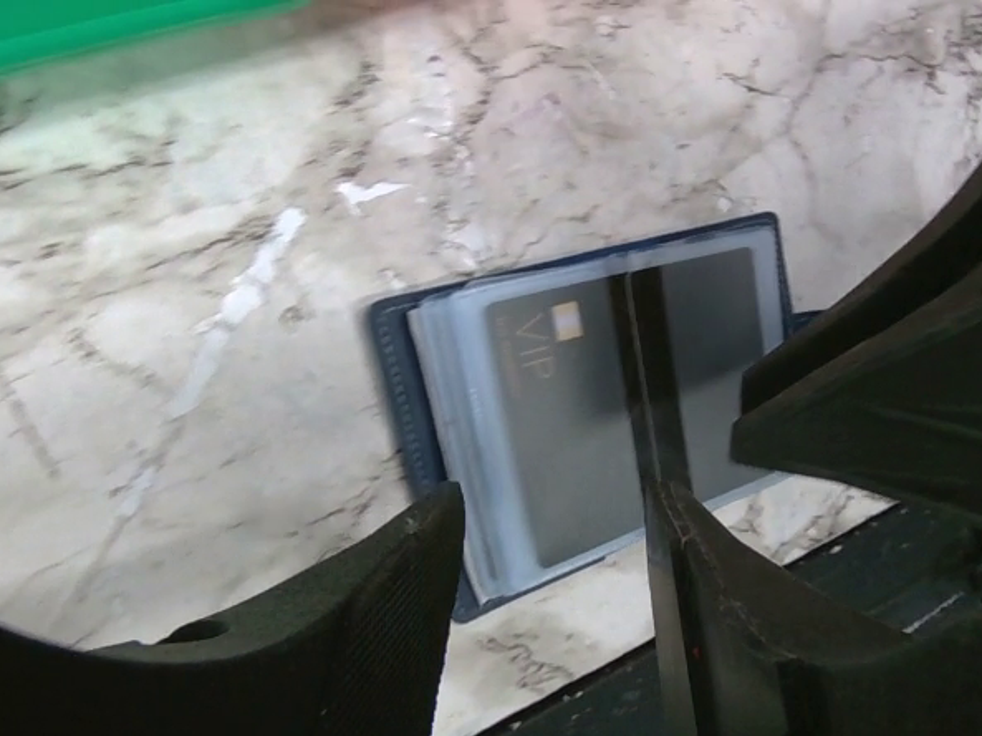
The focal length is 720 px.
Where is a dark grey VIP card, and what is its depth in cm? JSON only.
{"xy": [550, 327], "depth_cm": 22.0}
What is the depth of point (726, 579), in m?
0.091
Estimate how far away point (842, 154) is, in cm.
29.2
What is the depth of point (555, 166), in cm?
22.8
